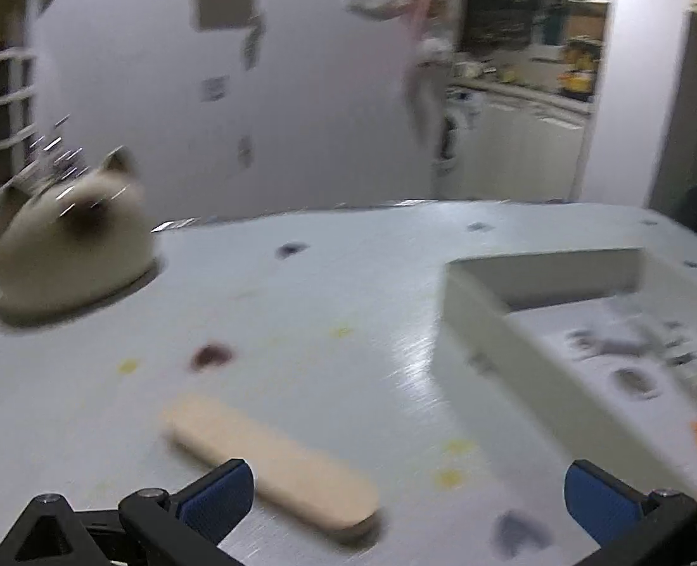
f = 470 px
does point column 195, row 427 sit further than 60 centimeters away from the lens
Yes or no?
No.
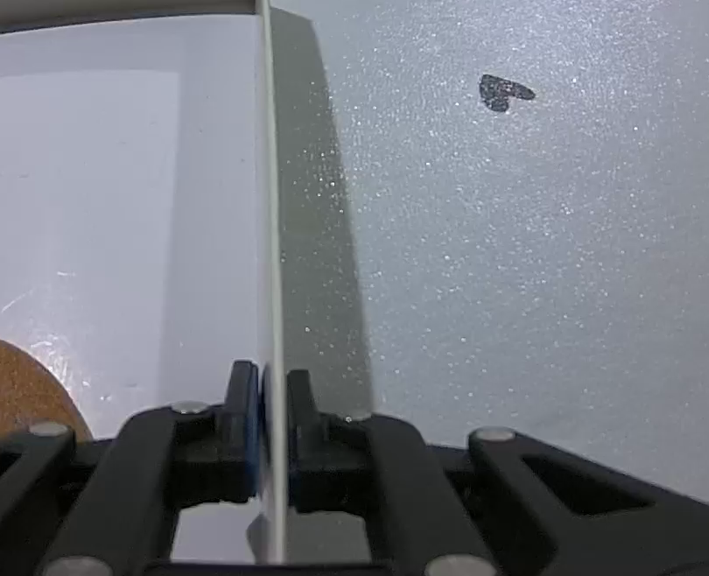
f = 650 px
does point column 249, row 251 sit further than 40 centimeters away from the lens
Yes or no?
No.
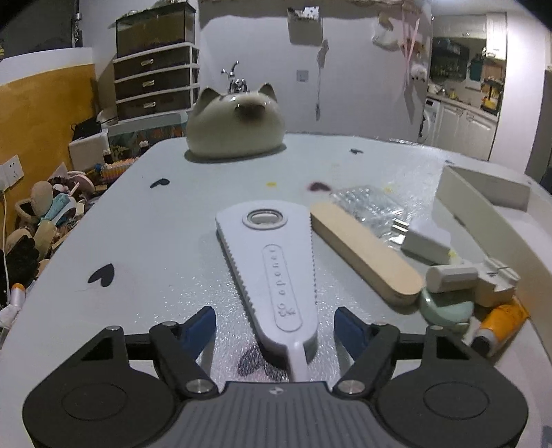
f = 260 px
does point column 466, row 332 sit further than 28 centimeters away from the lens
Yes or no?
No.
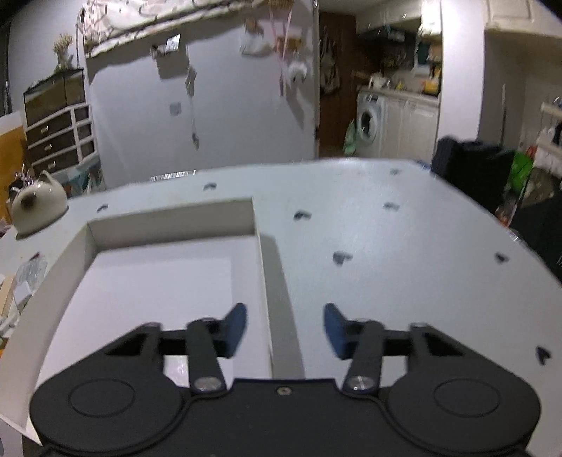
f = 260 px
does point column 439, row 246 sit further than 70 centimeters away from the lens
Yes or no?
No.
